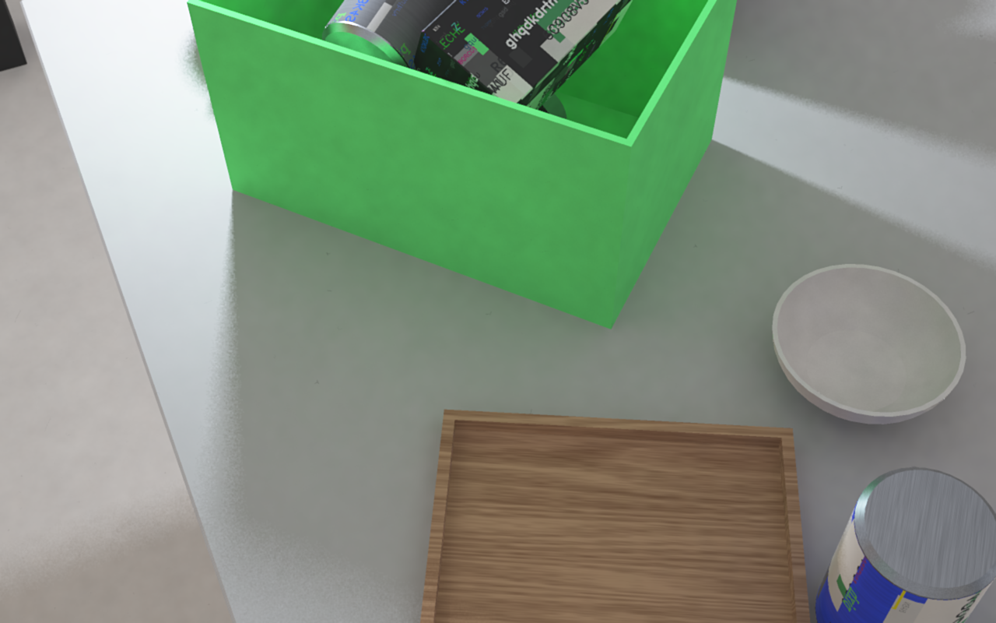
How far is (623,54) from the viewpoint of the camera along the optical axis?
3.042ft

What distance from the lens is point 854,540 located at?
635mm

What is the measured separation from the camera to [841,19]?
104.1 centimetres

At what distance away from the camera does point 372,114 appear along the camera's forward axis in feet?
2.595

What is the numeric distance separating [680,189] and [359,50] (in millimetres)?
258

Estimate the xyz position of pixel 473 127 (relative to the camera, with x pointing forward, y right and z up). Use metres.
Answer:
(0.758, -0.015, 0.111)

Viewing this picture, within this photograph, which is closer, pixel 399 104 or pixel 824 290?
pixel 399 104

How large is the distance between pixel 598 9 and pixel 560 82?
2.58 inches

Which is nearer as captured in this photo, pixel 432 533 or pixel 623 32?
pixel 432 533

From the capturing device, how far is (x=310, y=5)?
92.9 cm

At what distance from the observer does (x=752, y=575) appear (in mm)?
730

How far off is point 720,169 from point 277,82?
33.5 cm

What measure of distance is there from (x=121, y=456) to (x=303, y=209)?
3.081ft

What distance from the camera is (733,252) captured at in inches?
34.89

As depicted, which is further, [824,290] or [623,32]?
[623,32]

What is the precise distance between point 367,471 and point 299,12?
0.351 metres

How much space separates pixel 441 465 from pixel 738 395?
0.652ft

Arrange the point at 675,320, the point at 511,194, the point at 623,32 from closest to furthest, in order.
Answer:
1. the point at 511,194
2. the point at 675,320
3. the point at 623,32

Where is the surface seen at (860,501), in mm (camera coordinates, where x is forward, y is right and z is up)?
(642, 184, -96)

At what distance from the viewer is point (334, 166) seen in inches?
33.41

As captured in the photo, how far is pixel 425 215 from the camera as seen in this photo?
844 millimetres

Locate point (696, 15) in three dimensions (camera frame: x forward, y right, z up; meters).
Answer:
(0.872, 0.137, 0.205)

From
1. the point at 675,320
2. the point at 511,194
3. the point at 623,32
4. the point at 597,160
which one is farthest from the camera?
the point at 623,32
